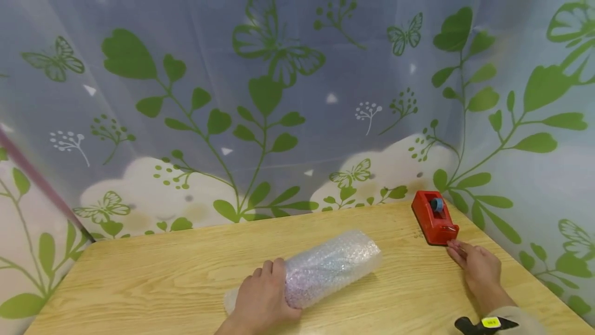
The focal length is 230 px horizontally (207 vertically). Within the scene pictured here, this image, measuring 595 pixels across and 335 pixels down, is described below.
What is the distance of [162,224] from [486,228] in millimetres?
824

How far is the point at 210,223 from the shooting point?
63.6 centimetres

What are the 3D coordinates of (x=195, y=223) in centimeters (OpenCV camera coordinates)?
(-27.5, 16.7, 63.0)

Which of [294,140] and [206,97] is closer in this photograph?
[206,97]

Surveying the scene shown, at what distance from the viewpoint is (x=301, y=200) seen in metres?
0.634

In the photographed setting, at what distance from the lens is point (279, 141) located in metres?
0.519

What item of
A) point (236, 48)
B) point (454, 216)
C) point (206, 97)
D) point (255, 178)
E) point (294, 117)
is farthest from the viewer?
point (454, 216)

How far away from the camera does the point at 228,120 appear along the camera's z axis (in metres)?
0.479

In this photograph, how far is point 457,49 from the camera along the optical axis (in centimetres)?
48.5

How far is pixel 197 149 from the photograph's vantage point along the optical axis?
1.665 feet

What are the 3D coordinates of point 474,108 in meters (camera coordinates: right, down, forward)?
(0.394, -0.146, 0.522)

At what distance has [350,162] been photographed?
590 mm

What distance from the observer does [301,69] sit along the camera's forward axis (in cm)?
44.3

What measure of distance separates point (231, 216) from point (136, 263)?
23.7cm

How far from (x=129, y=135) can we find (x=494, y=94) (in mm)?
753

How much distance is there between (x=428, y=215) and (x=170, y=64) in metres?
0.660

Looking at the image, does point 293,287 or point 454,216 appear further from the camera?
point 454,216

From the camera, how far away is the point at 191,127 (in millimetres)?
474

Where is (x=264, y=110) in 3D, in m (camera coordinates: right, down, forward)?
(-0.067, -0.128, 0.472)

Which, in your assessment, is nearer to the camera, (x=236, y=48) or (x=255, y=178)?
(x=236, y=48)

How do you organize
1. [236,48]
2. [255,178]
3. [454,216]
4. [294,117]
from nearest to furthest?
[236,48]
[294,117]
[255,178]
[454,216]

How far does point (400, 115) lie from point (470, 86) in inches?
6.58

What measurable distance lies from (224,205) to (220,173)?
113 mm
